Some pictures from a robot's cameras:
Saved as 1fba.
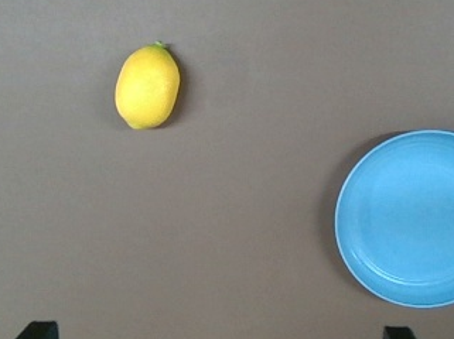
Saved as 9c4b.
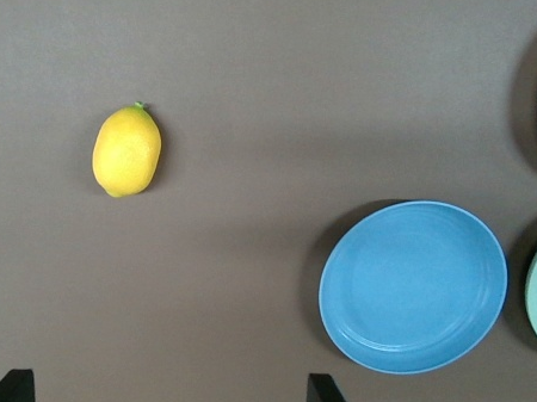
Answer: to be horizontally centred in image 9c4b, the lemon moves right.
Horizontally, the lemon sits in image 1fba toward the left.
